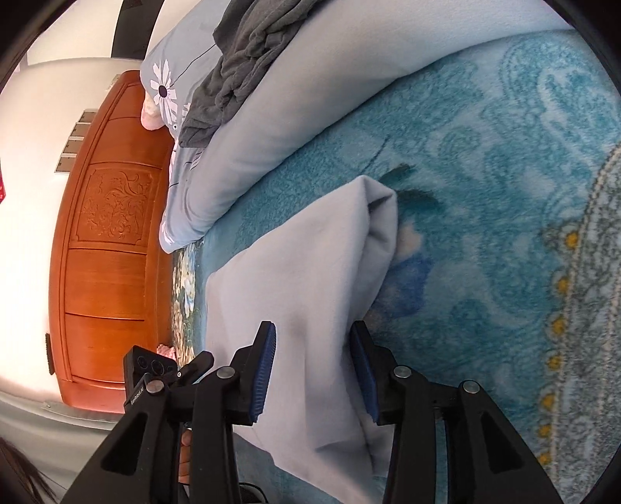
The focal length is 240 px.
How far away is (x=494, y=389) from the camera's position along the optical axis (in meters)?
0.062

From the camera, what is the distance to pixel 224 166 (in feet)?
0.708

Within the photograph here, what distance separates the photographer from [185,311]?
0.584 m

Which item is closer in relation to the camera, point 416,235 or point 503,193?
point 503,193

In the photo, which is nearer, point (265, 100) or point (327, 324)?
point (327, 324)

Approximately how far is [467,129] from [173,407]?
0.163 meters

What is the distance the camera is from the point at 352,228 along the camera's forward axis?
0.353ft

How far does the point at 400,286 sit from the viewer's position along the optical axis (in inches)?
4.17

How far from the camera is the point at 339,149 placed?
14.7 cm

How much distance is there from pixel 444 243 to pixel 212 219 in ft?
1.047

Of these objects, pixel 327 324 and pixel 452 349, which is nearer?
pixel 452 349

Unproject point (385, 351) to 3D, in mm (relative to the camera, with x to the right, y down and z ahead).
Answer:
(31, 35, 90)

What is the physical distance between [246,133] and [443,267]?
0.183m

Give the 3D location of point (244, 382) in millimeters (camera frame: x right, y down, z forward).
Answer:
(-23, 41, 76)

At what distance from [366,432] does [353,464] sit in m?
0.022

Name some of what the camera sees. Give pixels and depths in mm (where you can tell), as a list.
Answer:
- crumpled dark grey garment (241,58)
- carved wooden headboard (109,240): 684 mm
- blue blanket (505,233): 67 mm
- pale blue duvet (291,116): 146 mm

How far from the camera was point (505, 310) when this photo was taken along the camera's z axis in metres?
0.065

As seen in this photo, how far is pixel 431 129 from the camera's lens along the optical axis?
9.2 centimetres
